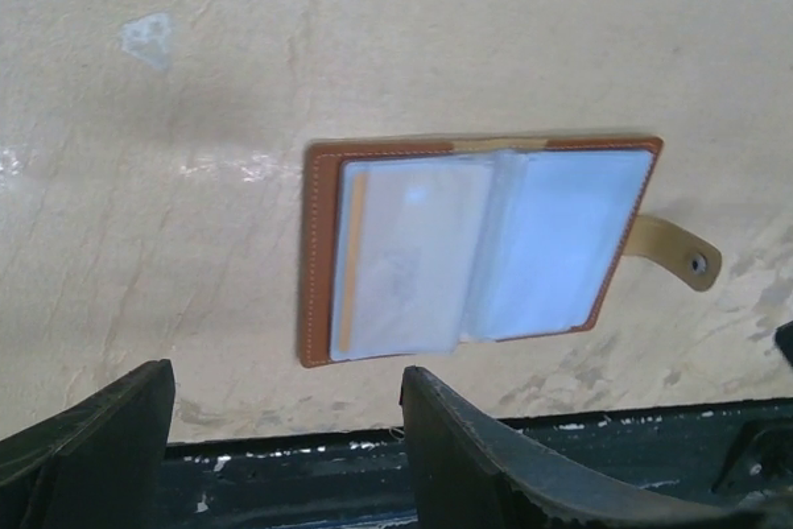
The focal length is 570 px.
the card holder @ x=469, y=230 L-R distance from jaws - right by 7.2 cm
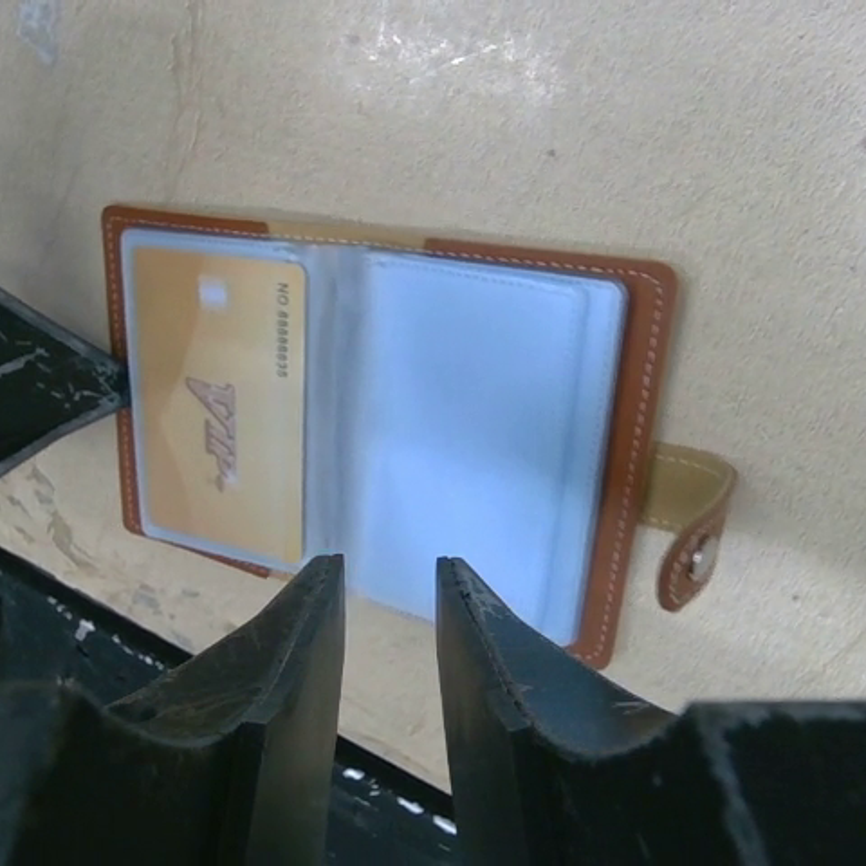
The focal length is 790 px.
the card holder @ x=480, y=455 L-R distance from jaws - right by 2.2 cm
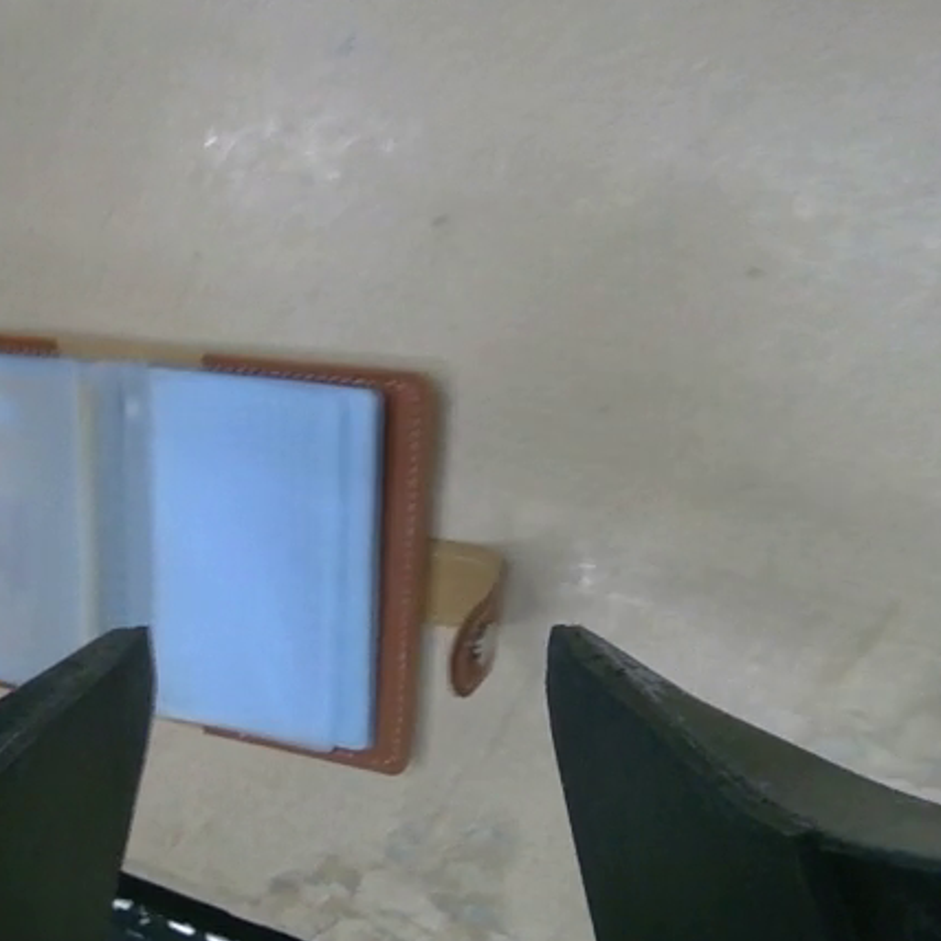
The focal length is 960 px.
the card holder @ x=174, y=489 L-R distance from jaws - left by 4.4 cm
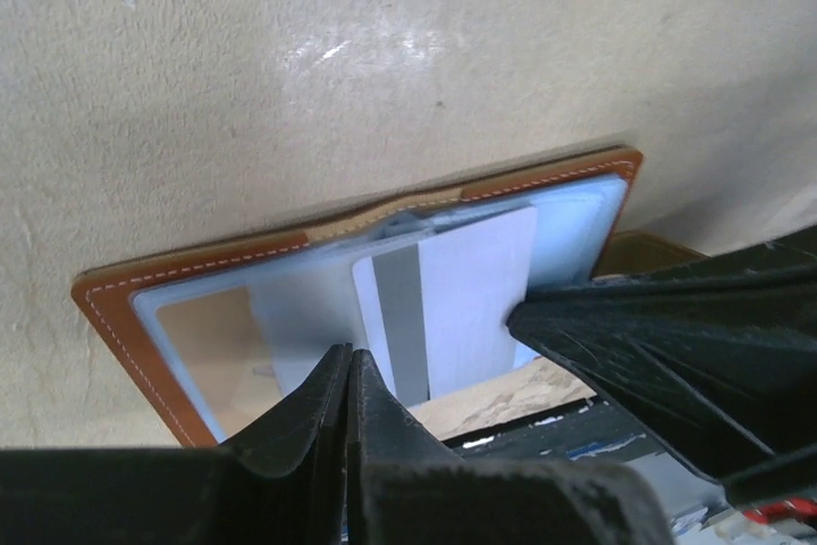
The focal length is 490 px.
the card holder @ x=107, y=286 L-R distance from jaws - left by 5.6 cm
